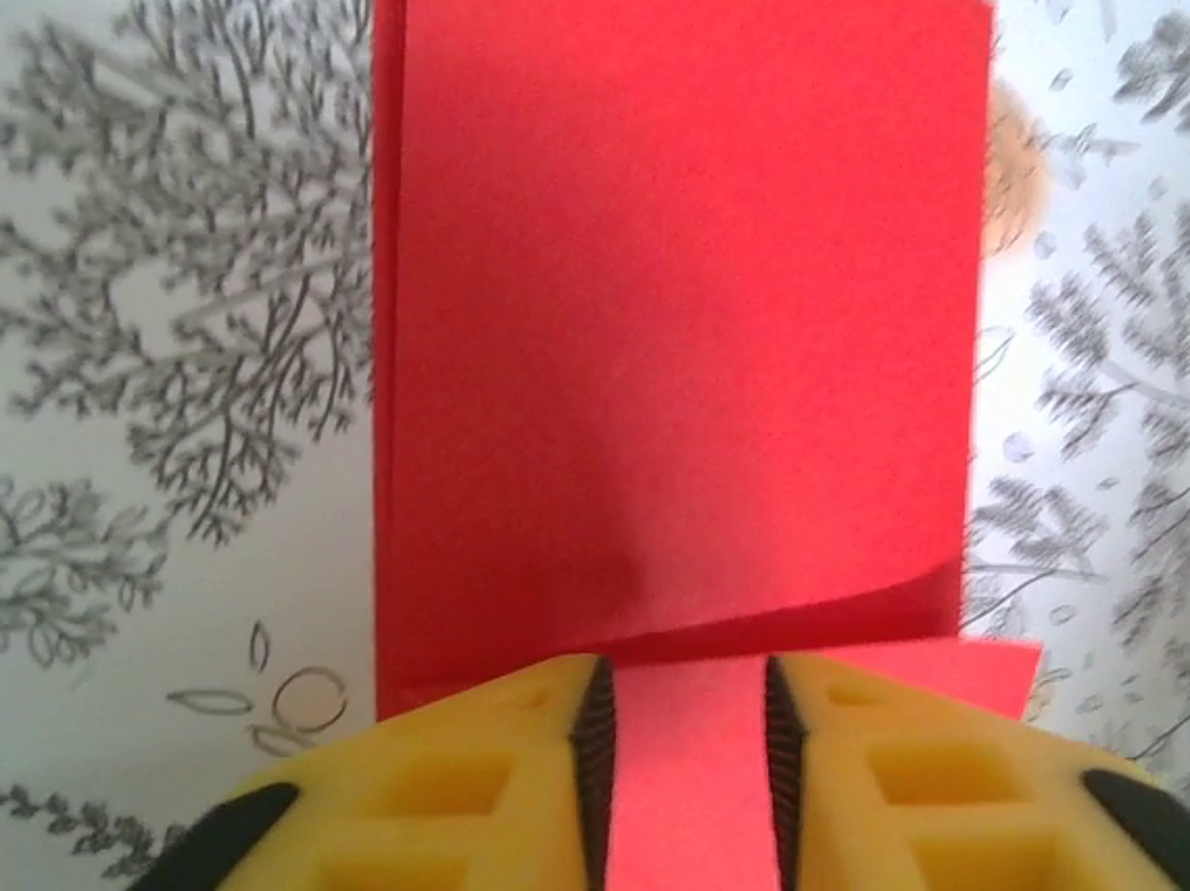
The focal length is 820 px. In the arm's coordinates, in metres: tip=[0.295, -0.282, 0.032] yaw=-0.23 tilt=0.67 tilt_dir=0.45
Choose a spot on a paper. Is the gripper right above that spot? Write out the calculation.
Paper: pixel (669, 307)
Spot straight below the gripper: (624, 646)
Error right in the picture: about 0.007 m
Error up in the picture: about 0.045 m
Picture right, in the arm's axes = (cos(yaw), sin(yaw)) = (cos(-0.23), sin(-0.23)) = (0.974, -0.228)
Picture up, in the arm's axes = (-sin(yaw), cos(yaw)) = (0.228, 0.974)
Move = error right * picture right + error up * picture up = 0.007 * (0.974, -0.228) + 0.045 * (0.228, 0.974) = (0.017, 0.042) m
Target = tip + move = (0.295, -0.282) + (0.017, 0.042) = (0.312, -0.240) m
Length of the move = sqrt(0.017^2 + 0.042^2) = 0.045 m
Lined up (within 0.02 m)? 0.045 >= 0.02, so no
